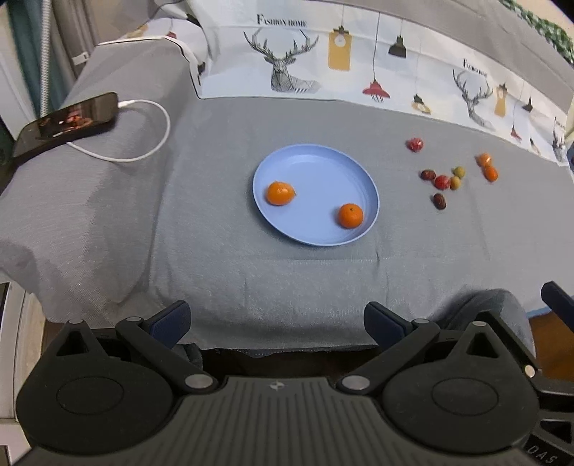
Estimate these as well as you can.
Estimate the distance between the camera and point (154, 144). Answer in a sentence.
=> The depth of point (154, 144) is 33 centimetres.
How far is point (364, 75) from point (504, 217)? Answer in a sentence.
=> The real-world distance between point (364, 75) and point (504, 217) is approximately 50 centimetres.
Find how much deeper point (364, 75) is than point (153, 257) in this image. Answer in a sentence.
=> The distance from the camera to point (364, 75) exceeds that to point (153, 257) by 24 centimetres.
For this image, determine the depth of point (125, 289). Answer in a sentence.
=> From where the picture was taken, point (125, 289) is about 25 centimetres away.
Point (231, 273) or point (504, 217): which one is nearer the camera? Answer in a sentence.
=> Of point (231, 273) and point (504, 217), the camera is closer to point (231, 273).
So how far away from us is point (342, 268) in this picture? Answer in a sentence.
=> The scene depth at point (342, 268) is 37 centimetres.
